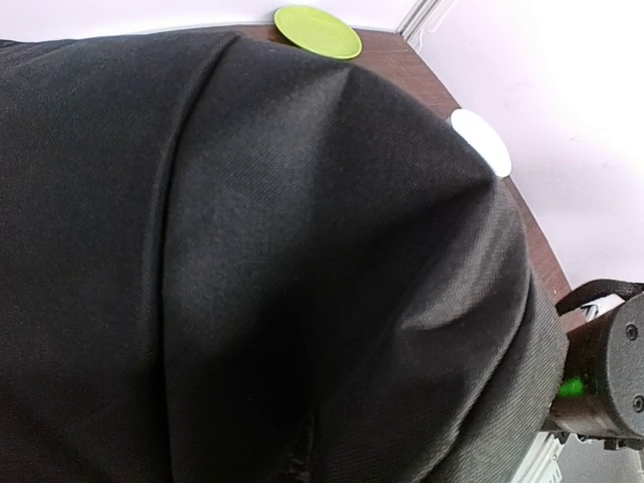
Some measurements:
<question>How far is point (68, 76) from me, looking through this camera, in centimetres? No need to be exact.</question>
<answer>7cm</answer>
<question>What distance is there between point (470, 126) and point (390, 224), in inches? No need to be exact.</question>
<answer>18in</answer>
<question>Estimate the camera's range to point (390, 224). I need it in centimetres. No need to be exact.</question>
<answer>7cm</answer>
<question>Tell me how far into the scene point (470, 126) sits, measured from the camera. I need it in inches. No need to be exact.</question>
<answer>17in</answer>
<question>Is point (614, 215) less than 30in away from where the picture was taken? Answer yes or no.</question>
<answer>yes</answer>
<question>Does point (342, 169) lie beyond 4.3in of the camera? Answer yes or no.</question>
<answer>no</answer>
